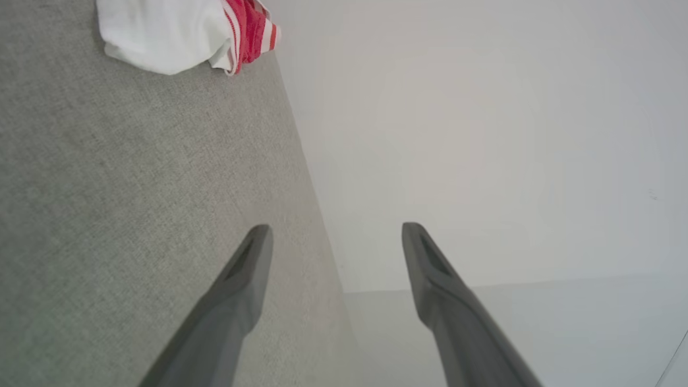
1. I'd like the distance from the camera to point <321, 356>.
roughly 36.9 centimeters
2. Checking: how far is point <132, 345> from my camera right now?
roughly 14.4 centimeters
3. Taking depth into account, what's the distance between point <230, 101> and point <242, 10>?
roughly 6.3 centimeters
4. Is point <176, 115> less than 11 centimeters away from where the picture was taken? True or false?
false
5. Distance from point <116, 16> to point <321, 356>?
roughly 35.9 centimeters
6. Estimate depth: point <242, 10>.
roughly 22.5 centimeters
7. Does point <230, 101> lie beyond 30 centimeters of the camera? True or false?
false
